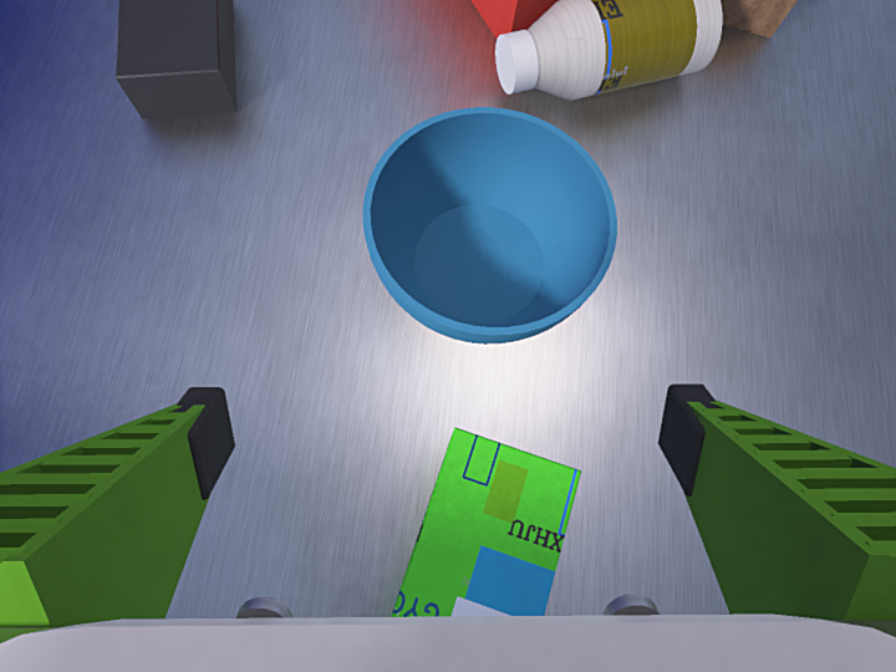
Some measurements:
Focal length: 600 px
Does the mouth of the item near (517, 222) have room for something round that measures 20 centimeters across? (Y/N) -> N
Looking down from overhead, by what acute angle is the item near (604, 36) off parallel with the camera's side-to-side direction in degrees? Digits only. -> 17
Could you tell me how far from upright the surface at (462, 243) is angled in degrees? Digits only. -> 90
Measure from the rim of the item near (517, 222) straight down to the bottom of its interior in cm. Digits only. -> 5
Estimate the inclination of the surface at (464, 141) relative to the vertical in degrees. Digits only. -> 13
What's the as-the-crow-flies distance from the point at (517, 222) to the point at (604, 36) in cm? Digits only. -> 10
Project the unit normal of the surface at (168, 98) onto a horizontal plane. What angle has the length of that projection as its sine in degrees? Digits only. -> 90
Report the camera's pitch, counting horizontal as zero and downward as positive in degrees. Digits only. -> 72
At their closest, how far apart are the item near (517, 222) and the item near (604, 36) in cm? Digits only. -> 4
